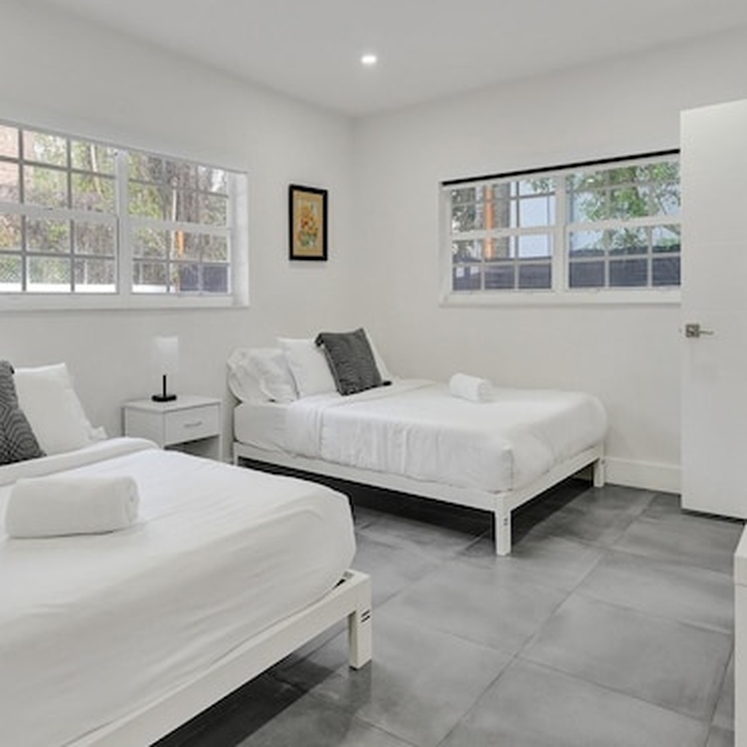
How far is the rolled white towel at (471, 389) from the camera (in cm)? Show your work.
Endpoints: (447, 382), (494, 394)
Physical size: about 29.4 cm
Size in the image = sqrt((494 - 447)^2 + (394 - 382)^2) = 49 px
Focal length: about 650 px
Depth = focal length * physical size / size in the image = 650 * 29.4 / 49 = 390.0 cm
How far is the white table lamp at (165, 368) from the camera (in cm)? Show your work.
Endpoints: (166, 335), (165, 402)
Physical size: about 37.7 cm
Size in the image = sqrt((166 - 165)^2 + (402 - 335)^2) = 67 px
Depth = focal length * physical size / size in the image = 650 * 37.7 / 67 = 365.7 cm
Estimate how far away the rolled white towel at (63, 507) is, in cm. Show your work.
Endpoints: (5, 509), (139, 501)
Physical size: about 36.1 cm
Size in the image = sqrt((139 - 5)^2 + (509 - 501)^2) = 134 px
Depth = focal length * physical size / size in the image = 650 * 36.1 / 134 = 175.1 cm
